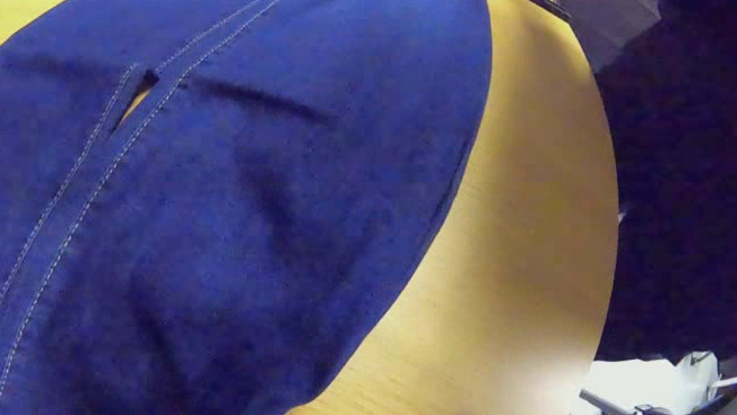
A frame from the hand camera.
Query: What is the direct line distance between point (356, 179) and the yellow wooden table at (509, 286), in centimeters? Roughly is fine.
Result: 11 cm
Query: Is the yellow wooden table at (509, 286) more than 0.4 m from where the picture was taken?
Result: no
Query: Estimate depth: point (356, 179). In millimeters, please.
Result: 186 mm
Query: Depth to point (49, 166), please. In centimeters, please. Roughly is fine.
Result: 13 cm
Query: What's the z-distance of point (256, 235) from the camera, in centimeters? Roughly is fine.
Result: 16 cm
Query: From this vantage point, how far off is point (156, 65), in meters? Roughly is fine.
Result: 0.18 m
